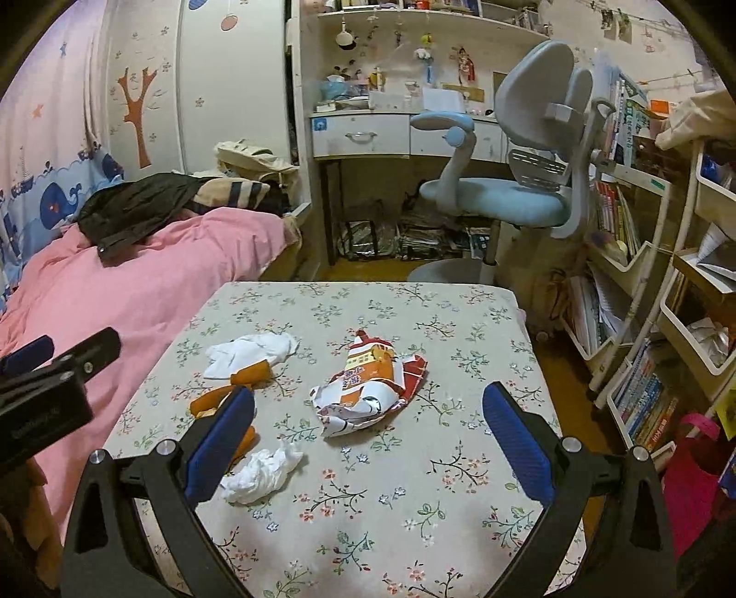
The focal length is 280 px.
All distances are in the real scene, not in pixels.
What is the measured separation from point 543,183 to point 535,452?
2.344 ft

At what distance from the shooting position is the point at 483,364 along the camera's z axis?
0.311m

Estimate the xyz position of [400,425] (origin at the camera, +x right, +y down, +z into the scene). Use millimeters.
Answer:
(31, 111, 255)

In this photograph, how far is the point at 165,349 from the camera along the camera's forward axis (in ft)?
1.123

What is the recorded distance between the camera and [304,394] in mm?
290

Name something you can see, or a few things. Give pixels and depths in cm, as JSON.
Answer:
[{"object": "crushed red-orange wrapper", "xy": [368, 387], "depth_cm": 26.0}]

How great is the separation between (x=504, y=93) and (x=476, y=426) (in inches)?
24.30

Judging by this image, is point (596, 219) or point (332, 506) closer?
point (332, 506)

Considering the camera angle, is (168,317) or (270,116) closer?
(168,317)

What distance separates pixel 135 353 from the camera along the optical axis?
304 millimetres

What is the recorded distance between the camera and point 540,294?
876mm

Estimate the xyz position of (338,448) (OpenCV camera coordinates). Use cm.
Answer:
(-2.6, 12.7, 23.6)

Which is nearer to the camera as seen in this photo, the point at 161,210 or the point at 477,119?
the point at 161,210

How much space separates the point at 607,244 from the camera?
22.77 inches

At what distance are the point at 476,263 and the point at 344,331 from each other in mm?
882

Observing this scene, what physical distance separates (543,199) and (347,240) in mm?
1085

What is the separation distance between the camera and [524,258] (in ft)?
3.026

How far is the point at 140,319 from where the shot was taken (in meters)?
0.344
